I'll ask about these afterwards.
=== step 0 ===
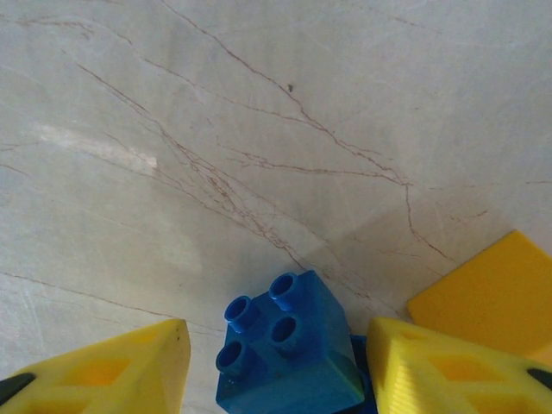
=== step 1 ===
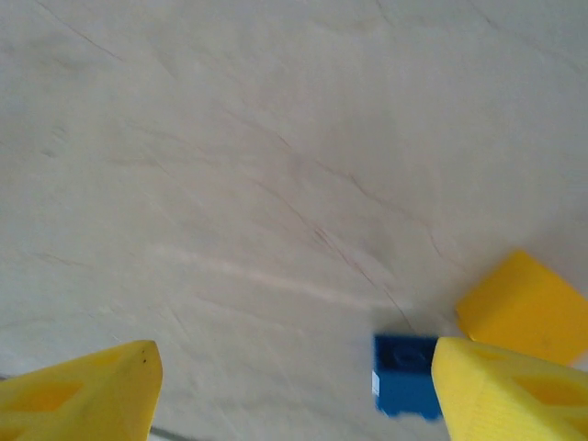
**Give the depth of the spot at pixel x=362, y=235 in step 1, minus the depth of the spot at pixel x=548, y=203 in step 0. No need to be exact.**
8 cm.

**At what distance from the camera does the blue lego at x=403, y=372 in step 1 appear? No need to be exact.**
15 cm.

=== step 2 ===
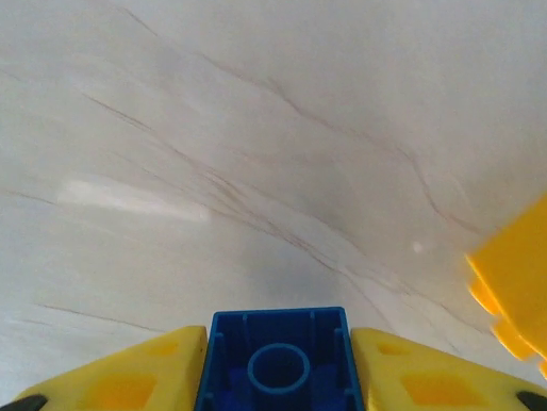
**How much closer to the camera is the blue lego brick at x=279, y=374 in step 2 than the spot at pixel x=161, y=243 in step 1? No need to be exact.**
10 cm.

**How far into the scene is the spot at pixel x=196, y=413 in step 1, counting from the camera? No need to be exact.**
21 cm.

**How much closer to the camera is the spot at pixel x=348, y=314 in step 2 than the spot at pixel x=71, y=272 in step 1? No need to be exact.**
8 cm.

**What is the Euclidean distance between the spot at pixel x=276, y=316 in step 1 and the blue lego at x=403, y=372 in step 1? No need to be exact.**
7 cm.

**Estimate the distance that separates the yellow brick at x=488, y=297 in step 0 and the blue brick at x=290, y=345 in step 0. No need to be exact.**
5 cm.

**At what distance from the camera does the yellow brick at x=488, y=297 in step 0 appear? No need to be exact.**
9 cm.

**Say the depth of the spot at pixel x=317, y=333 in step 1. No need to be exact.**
19 cm.

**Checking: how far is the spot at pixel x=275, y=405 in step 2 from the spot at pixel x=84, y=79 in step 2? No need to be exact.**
9 cm.

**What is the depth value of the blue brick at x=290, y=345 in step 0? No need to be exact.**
8 cm.

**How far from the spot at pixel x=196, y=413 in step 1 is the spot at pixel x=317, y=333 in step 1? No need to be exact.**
9 cm.

